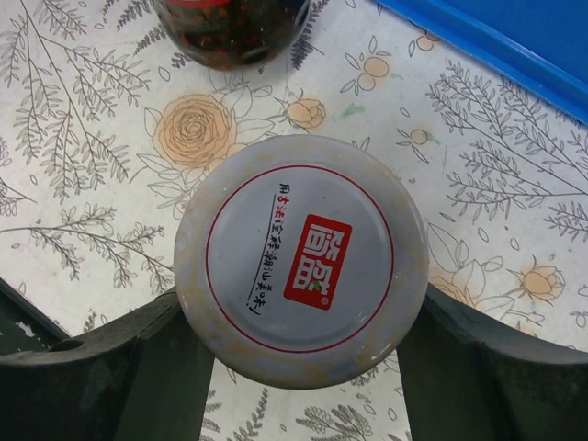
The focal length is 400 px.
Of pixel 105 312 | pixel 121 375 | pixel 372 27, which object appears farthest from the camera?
pixel 372 27

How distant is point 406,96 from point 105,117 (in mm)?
155

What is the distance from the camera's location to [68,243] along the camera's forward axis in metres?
0.196

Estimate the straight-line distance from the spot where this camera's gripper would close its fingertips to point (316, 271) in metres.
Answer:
0.058

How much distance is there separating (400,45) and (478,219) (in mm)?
99

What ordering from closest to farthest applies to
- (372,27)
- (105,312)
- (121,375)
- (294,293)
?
1. (121,375)
2. (294,293)
3. (105,312)
4. (372,27)

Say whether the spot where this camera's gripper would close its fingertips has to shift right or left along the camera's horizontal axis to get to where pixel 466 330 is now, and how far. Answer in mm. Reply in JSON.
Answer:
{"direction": "right", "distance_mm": 32}

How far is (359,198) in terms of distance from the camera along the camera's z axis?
0.311ft

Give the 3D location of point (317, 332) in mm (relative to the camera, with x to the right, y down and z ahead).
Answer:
(5, 25, 89)

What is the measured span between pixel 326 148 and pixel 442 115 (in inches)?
4.94

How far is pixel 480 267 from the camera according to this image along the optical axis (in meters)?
0.184

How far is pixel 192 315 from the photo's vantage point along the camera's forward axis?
3.69 inches

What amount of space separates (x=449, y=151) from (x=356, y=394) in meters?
0.125

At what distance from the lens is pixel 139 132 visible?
0.670 ft

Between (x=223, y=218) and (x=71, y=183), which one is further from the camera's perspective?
(x=71, y=183)

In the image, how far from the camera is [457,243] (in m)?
0.187

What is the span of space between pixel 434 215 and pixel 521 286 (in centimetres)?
5.2

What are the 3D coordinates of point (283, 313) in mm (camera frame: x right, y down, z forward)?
(-2, 21, 91)

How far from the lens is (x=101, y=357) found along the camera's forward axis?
6.7cm

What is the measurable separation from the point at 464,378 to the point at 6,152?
0.231 metres

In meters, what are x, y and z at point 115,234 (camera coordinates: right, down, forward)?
(-0.086, 0.007, 0.195)

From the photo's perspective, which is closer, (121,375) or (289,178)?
(121,375)

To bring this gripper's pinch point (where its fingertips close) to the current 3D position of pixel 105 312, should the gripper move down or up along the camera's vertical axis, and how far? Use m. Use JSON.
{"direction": "down", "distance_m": 0.023}

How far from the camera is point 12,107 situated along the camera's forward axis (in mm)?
210

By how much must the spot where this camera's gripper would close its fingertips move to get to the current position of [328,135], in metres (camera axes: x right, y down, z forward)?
(0.013, -0.063, 0.050)

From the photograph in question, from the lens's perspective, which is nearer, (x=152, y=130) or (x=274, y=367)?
(x=274, y=367)

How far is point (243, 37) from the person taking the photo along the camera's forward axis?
16.4 centimetres
